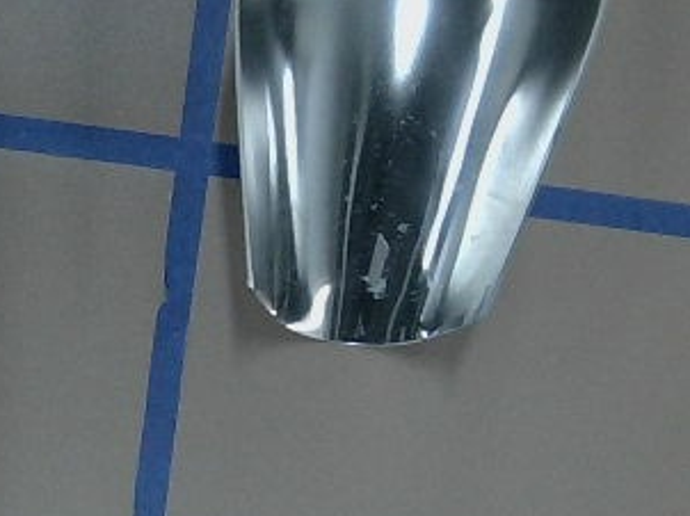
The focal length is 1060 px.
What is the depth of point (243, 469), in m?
0.321
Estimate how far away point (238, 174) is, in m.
0.315
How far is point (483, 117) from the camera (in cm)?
28.1
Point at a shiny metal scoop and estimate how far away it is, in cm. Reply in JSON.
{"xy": [416, 81], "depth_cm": 27.9}
